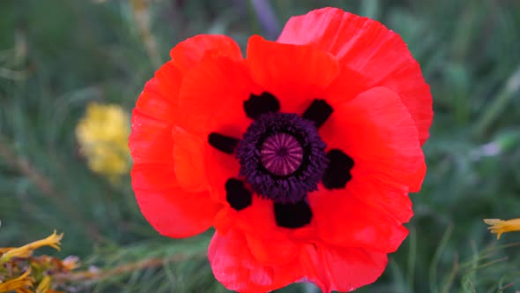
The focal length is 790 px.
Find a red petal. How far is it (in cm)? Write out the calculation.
Location: (367, 56)
Edge pixels: (293, 17), (431, 101)
Apparent span = √((431 − 293)² + (101 − 17)²) = 162 px
Real span ≈ 6.3 cm
Distance from the camera = focal length × real span / apparent span = 790 × 6.3 / 162 = 30.7 cm
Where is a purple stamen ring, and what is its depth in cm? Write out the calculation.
Location: (282, 157)
Edge pixels: (259, 116), (305, 196)
Apparent span = √((305 − 259)² + (196 − 116)²) = 92 px
Real span ≈ 3.8 cm
Distance from the camera = focal length × real span / apparent span = 790 × 3.8 / 92 = 32.6 cm
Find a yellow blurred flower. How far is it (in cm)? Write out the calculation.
Location: (105, 138)
Edge pixels: (98, 103), (112, 178)
Apparent span = √((112 − 98)² + (178 − 103)²) = 76 px
Real span ≈ 4.4 cm
Distance from the camera = focal length × real span / apparent span = 790 × 4.4 / 76 = 45.7 cm
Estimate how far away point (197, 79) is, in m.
0.298
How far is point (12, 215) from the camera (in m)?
0.506
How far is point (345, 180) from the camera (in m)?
0.326
